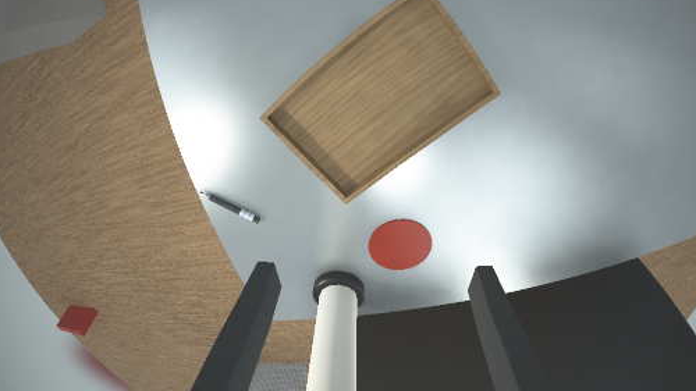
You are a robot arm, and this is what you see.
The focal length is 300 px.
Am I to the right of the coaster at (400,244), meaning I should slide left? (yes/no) no
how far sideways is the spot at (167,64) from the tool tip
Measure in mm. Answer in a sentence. In the left-right direction, the spot at (167,64) is displaced from the claw by 274 mm left.
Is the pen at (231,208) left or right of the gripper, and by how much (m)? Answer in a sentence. The lateral move that lines the hand up with the pen at (231,208) is 0.212 m left.
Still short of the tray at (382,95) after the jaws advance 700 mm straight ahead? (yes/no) no
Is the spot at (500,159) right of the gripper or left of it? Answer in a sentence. For alignment with the spot at (500,159), the direction of travel is right.
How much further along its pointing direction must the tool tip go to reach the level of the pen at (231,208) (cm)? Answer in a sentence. Counting only the direction the gripper points, the pen at (231,208) is ahead of the jaw tips by 26.0 cm.
